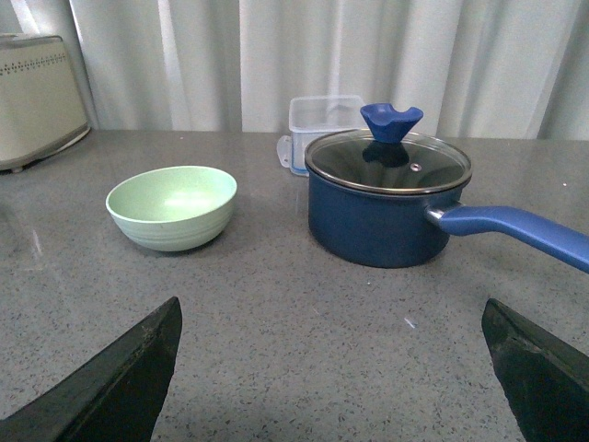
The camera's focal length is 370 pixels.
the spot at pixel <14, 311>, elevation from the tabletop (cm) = 0.0
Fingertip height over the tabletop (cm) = 15.6
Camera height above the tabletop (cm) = 22.7
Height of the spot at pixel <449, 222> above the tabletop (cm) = 7.2
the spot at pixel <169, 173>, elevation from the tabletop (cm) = 5.2
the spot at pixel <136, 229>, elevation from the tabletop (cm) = 4.6
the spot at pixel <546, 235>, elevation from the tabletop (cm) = 9.4
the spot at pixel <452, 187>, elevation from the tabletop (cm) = 8.8
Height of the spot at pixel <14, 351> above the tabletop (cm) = 0.0
